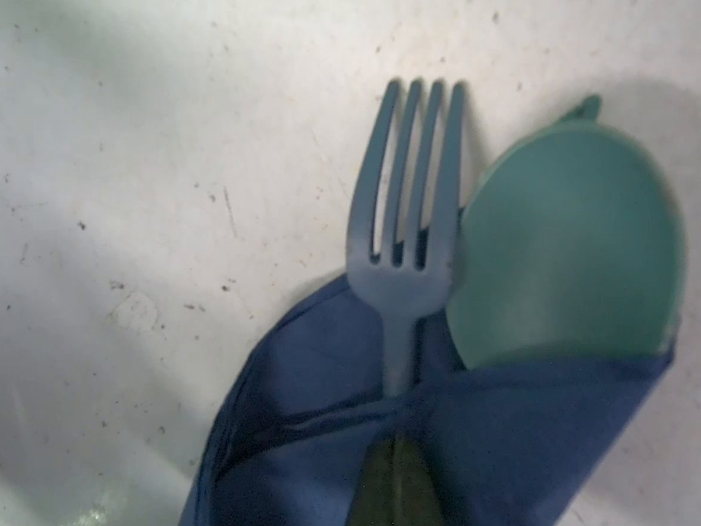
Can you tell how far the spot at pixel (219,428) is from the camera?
About 114 millimeters

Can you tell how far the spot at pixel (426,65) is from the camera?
About 84 millimeters

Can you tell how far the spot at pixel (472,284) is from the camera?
About 82 millimeters

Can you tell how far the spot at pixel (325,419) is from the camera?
About 104 millimeters

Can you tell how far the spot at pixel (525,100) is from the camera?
About 79 millimeters

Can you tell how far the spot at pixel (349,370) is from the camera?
About 102 millimeters

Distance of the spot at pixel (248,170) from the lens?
About 105 millimeters

